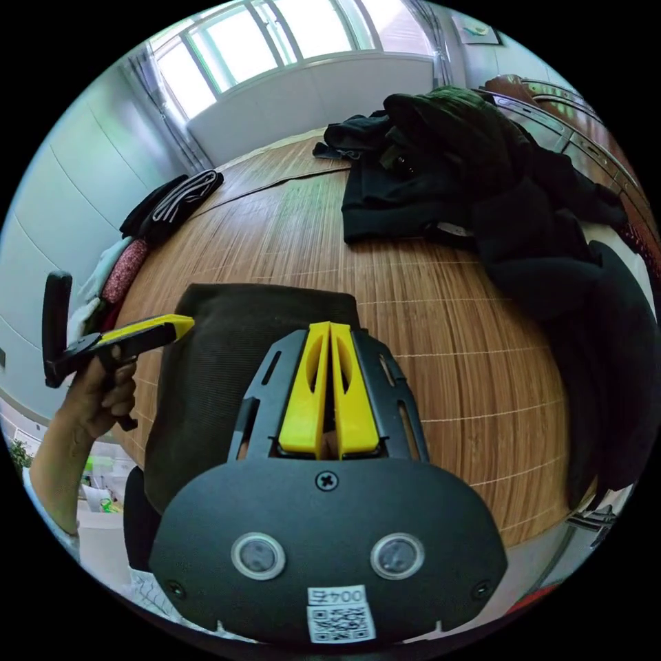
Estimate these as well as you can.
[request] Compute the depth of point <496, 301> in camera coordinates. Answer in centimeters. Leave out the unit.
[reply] 20.5
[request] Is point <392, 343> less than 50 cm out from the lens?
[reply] Yes.
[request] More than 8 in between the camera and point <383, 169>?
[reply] Yes.
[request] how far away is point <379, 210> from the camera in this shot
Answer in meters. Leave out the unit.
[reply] 0.302
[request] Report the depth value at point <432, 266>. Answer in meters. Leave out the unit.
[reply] 0.252
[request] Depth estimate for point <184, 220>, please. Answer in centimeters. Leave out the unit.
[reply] 60.9
